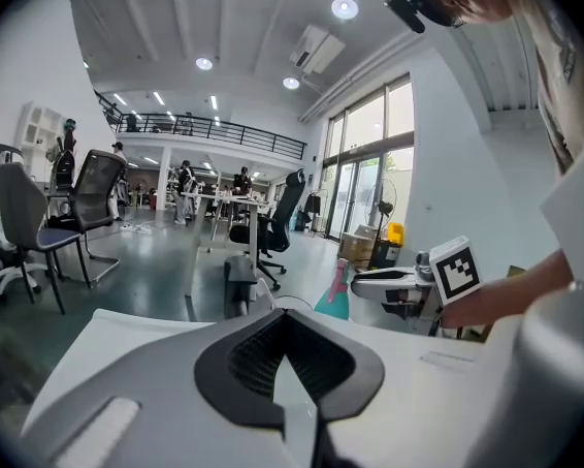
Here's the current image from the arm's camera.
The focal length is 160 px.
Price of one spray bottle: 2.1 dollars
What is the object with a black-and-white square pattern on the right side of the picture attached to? A hand-held gripper device
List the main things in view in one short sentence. There are chairs, tables, a spray bottle, a fan, tall windows, ceiling lights and a gripper in view.
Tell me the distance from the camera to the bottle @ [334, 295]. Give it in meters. 0.25
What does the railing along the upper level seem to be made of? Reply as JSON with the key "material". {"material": "metal"}
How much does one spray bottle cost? 2.1 dollars
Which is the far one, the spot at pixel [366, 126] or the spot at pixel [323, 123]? spot at pixel [323, 123]
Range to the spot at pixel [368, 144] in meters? 3.27
